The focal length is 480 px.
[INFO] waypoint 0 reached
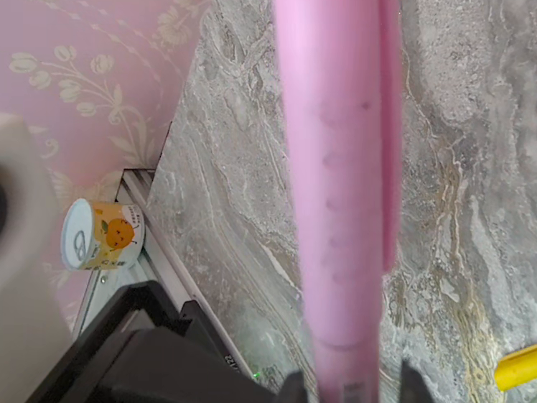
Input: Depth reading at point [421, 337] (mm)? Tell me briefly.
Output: About 320 millimeters from the camera.
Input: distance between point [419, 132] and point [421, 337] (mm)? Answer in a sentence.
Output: It comes to 126 millimeters.
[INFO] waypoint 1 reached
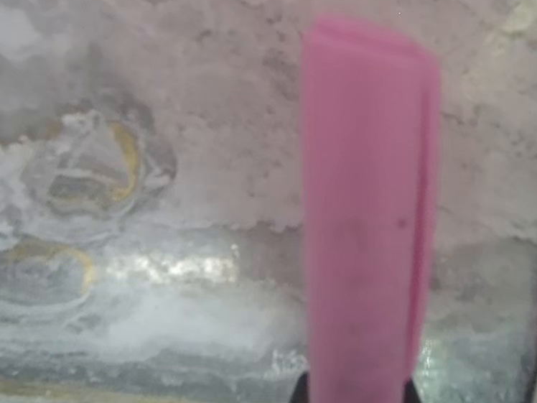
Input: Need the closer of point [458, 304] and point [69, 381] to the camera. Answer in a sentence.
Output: Point [458, 304] sits closer.
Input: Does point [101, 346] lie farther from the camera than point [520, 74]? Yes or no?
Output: yes
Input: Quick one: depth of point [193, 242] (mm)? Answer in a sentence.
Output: The depth is 100 millimeters.
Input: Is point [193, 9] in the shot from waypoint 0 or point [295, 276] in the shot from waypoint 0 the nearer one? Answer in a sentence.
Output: Point [295, 276] in the shot from waypoint 0 is closest.
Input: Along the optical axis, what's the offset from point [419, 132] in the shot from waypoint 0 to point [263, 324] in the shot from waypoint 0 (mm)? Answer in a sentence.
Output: Point [263, 324] in the shot from waypoint 0 sits 131 millimeters further back.
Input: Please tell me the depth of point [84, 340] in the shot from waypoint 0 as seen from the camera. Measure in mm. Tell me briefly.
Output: Roughly 159 millimeters.
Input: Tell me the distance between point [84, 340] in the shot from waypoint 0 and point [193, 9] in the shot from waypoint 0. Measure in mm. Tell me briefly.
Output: Approximately 500 millimeters.
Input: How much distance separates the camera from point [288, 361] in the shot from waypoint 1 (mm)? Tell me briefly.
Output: Maybe 111 millimeters.
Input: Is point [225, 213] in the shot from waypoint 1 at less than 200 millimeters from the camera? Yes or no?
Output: yes
